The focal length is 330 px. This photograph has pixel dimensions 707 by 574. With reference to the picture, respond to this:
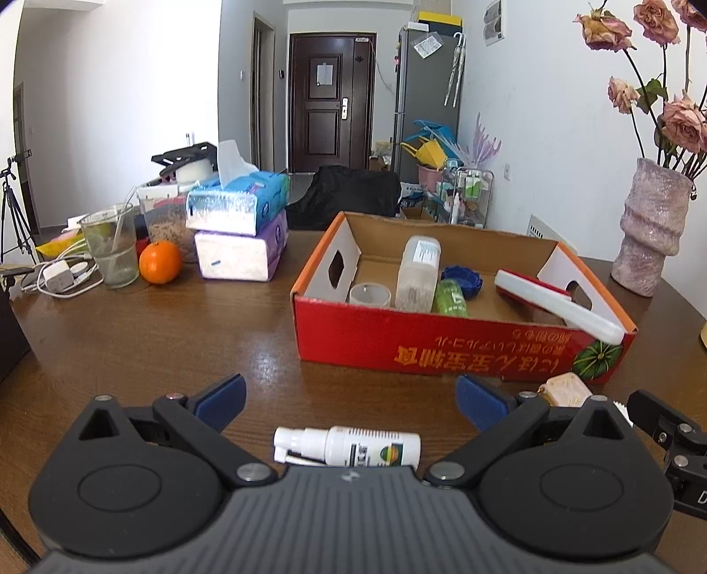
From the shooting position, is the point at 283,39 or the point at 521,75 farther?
the point at 283,39

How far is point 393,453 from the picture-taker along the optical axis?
189 mm

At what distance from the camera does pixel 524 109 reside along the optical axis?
1.341 metres

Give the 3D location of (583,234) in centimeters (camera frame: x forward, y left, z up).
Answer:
(97.3, -83.6, 22.0)

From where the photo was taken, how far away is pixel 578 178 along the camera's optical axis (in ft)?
3.189

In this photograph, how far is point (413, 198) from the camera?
261.6 cm

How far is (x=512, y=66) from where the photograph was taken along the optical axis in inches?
54.35

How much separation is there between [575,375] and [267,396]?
0.873ft

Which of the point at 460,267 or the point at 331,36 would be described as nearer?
the point at 460,267

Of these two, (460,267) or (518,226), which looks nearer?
(460,267)

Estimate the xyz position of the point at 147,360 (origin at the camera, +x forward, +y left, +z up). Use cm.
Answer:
(27.9, 20.4, -6.5)

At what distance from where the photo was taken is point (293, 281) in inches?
16.50

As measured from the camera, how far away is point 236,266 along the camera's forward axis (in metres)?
0.403

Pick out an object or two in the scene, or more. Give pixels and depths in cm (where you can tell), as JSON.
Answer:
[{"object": "green bottle", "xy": [450, 297], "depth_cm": 34.0}, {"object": "blue lid", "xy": [461, 278]}, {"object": "clear cup", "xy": [370, 294]}, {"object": "red-and-white brush", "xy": [552, 300], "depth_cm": 27.6}, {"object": "white spray bottle", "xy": [349, 447], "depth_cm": 19.1}, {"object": "red cardboard box", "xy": [441, 349], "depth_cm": 26.3}]

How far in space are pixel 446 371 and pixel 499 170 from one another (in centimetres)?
184.0

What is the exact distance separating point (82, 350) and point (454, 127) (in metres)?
3.013

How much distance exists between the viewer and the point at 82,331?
30.2cm

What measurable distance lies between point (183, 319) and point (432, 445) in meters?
0.289
